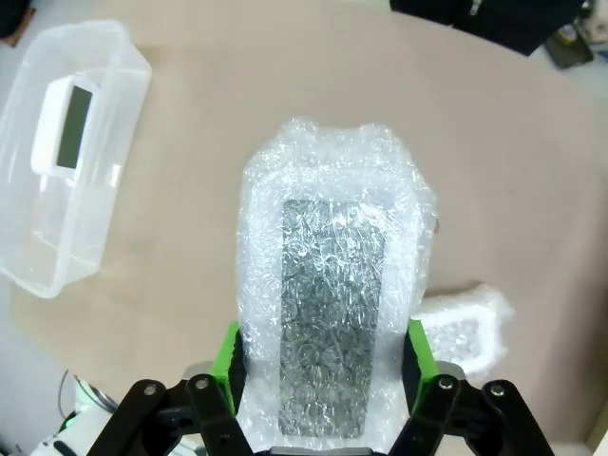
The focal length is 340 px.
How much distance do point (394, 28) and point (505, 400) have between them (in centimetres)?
39.5

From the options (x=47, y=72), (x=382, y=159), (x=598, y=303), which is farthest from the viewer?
(x=47, y=72)

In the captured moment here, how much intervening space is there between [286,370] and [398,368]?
4.4 centimetres

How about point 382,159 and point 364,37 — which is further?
point 364,37

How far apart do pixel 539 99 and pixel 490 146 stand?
0.100 meters

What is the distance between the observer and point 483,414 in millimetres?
84

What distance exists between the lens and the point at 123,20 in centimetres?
39.9

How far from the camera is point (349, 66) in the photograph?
353mm

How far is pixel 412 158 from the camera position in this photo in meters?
0.345

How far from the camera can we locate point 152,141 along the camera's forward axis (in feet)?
1.281

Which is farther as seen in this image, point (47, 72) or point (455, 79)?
point (47, 72)

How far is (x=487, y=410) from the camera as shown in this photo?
0.276 ft

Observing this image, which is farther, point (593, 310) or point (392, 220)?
point (593, 310)

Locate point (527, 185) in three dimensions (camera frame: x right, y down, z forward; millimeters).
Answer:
(250, -56, 325)

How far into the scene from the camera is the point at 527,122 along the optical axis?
322mm

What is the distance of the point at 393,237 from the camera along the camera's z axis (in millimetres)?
114

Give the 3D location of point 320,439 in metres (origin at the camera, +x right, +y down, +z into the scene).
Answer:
(0.007, 0.090, 0.134)

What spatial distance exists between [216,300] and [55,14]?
7.432 ft

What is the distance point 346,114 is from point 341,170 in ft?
0.878

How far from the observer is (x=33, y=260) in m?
0.425

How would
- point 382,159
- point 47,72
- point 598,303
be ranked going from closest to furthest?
1. point 382,159
2. point 598,303
3. point 47,72

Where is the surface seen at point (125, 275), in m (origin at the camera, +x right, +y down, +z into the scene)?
(-0.228, 0.051, 0.399)
